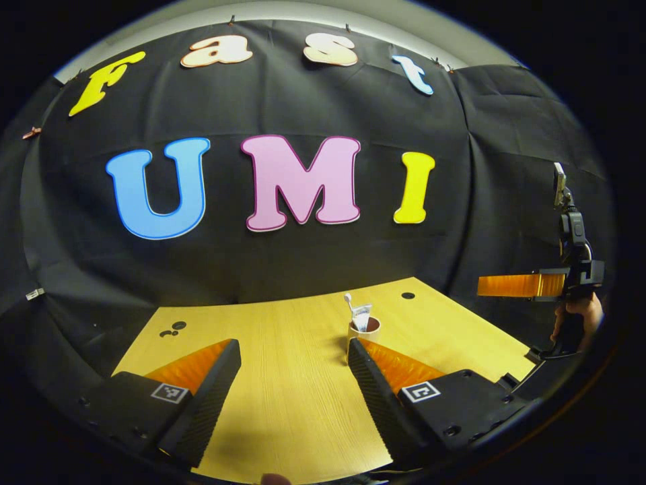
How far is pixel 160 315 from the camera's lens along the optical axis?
0.541 meters

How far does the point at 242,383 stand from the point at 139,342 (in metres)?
0.359

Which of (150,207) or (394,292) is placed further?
(394,292)

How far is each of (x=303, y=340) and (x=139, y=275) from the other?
1.902 feet

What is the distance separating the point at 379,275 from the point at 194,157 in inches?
30.09

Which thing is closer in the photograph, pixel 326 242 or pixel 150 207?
pixel 150 207

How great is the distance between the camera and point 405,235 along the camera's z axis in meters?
0.759

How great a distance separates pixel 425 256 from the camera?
2.745 feet

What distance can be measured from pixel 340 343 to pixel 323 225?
389mm

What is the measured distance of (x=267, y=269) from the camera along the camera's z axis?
2.171ft

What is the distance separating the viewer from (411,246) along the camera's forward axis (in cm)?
79.0

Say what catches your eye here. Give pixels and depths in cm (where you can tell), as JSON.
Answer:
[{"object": "toothpaste", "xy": [362, 314]}, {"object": "wooden desktop", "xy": [282, 377], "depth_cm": 38.3}]

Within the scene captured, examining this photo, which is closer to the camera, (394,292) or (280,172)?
(280,172)

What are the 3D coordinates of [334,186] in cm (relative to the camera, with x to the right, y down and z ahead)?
(3.7, -18.6, 61.0)

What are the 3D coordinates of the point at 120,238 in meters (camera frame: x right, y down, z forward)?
(-0.614, -0.019, 0.442)

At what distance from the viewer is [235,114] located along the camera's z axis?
443mm

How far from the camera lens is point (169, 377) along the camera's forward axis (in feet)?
0.216

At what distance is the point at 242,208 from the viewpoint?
0.558 m
